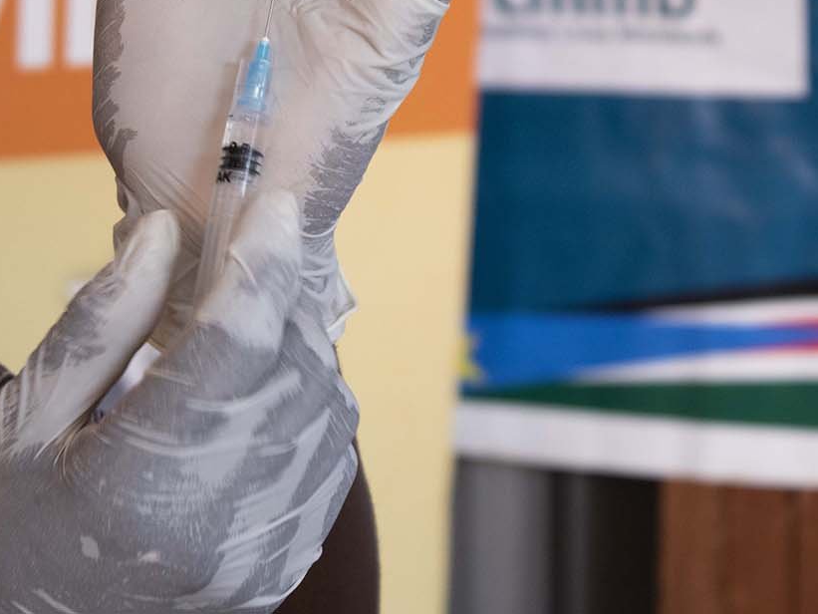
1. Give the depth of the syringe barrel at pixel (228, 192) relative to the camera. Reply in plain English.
21.3 in, roughly.
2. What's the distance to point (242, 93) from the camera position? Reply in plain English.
21.7 in or so.
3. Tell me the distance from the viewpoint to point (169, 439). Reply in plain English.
19.4 in.
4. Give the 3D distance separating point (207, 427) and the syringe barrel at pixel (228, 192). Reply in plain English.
It's about 2.7 in.
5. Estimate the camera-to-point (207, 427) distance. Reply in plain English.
Maybe 19.5 in.
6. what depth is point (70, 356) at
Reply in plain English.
20.1 in, roughly.
